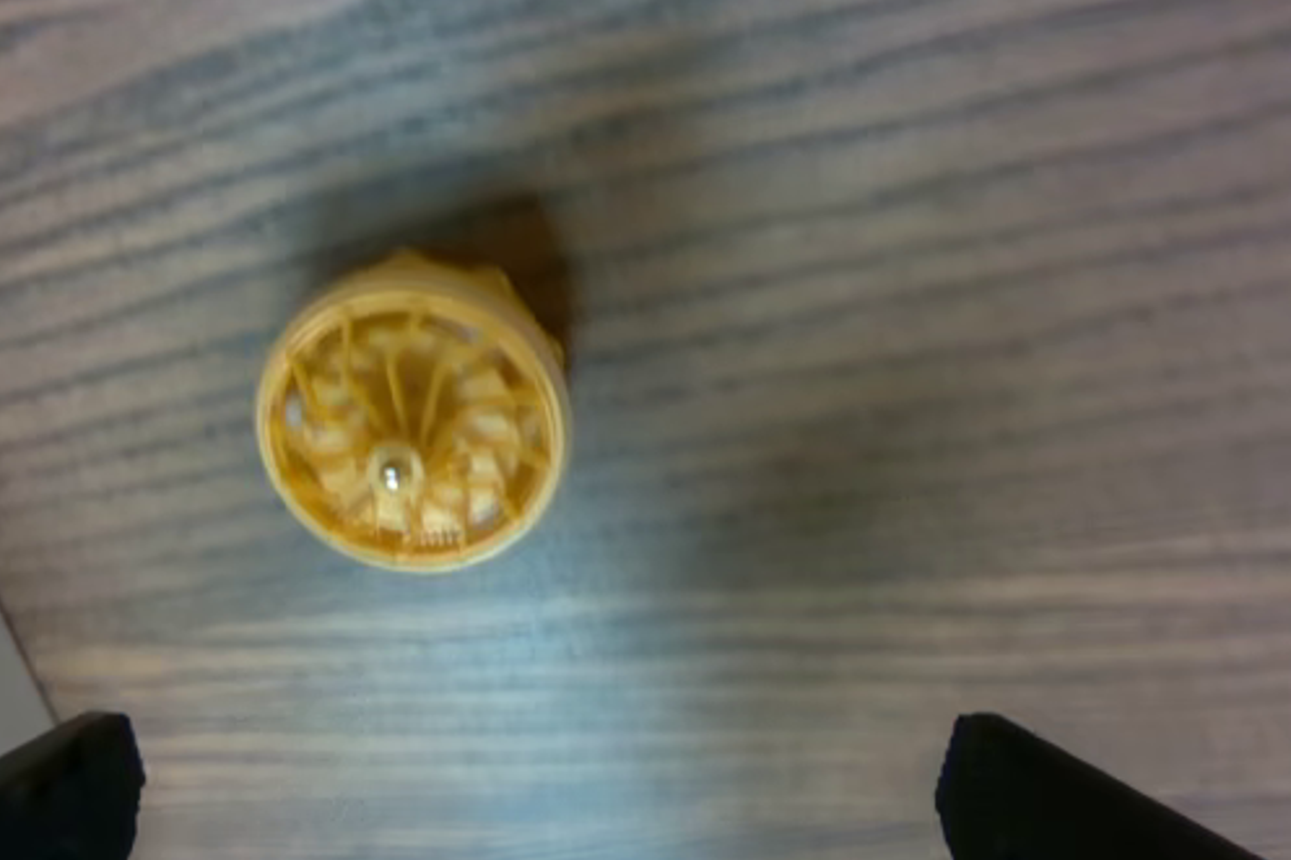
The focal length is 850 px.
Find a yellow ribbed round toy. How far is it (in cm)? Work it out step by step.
Location: (411, 422)
Edges: (323, 295), (510, 544)
Span in the image = sqrt((510 - 323)^2 + (544 - 295)^2) = 311 px
Physical span ≈ 5.0 cm
Distance from the camera = focal length * physical span / span in the image = 850 * 5.0 / 311 = 13.7 cm
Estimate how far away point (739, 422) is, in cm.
15.8
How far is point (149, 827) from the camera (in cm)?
21.4
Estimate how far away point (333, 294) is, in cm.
12.9
